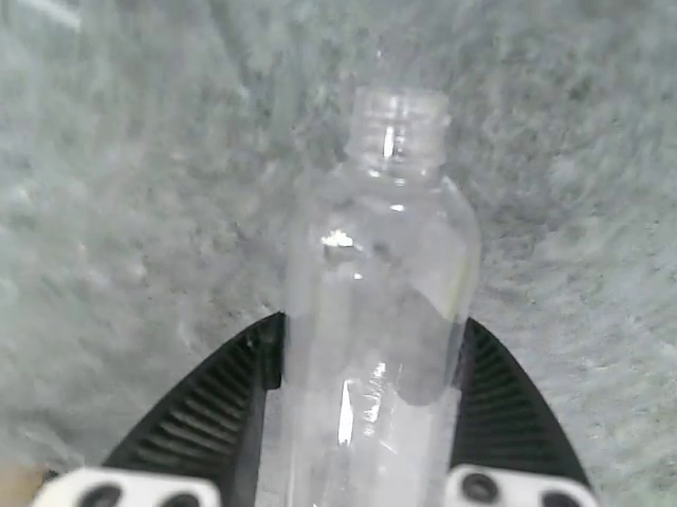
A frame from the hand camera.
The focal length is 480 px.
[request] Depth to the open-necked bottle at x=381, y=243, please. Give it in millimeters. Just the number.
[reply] 132
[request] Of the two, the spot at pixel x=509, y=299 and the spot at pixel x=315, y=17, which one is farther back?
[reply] spot at pixel x=509, y=299
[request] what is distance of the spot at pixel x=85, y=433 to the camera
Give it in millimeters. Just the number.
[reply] 165
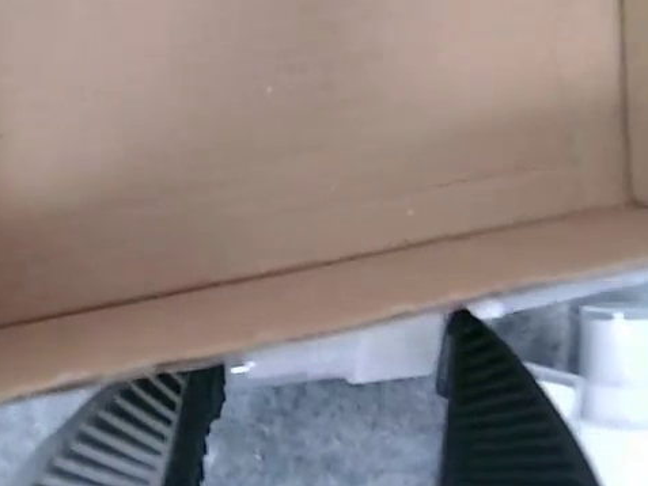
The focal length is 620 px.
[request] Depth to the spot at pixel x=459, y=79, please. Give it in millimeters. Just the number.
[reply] 151
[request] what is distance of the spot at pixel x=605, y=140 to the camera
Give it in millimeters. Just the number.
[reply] 158
